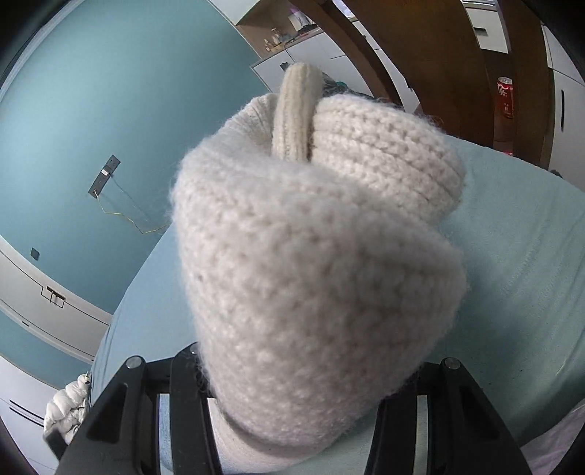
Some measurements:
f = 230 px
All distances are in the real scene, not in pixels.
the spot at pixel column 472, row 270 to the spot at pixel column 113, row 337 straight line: 109 cm.
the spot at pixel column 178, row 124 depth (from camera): 140 cm.
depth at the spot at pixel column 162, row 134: 137 cm.
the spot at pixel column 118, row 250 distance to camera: 154 cm.
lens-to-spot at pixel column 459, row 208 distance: 23 cm.
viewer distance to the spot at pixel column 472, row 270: 19 cm.
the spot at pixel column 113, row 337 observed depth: 64 cm.
